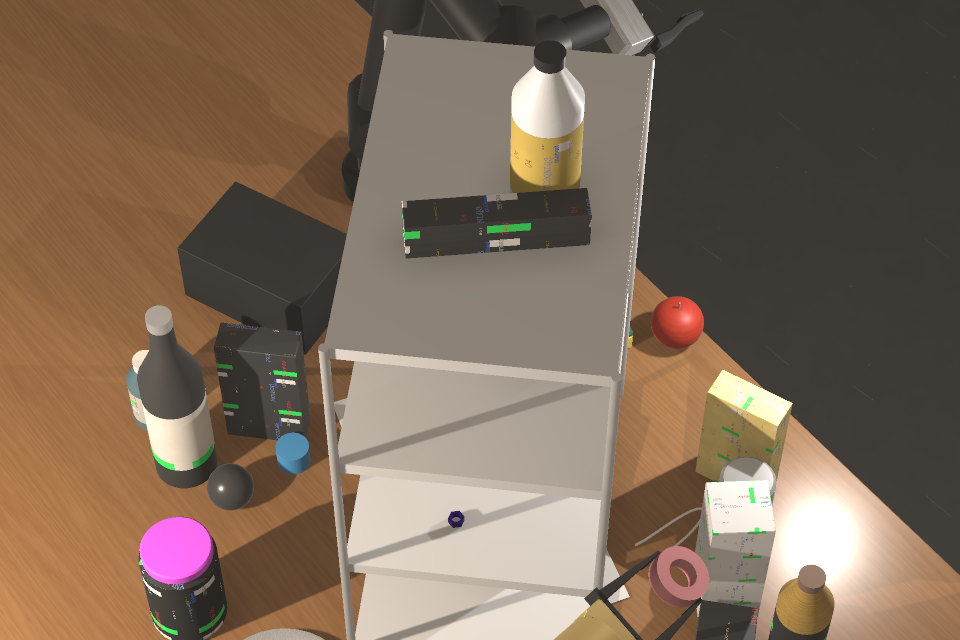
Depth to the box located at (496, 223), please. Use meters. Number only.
2.07
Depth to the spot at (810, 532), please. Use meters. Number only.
2.63
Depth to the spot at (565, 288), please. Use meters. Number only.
2.08
